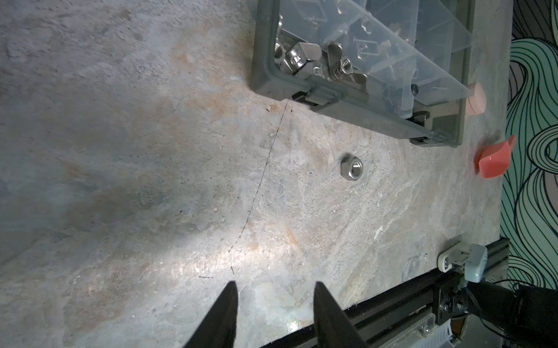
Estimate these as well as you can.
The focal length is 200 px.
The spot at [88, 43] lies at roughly 5in from the camera.
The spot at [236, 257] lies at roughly 7in from the camera.
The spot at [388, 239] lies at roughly 11in from the camera.
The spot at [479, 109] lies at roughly 14in from the camera.
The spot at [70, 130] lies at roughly 5in from the camera.
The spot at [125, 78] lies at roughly 5in from the camera.
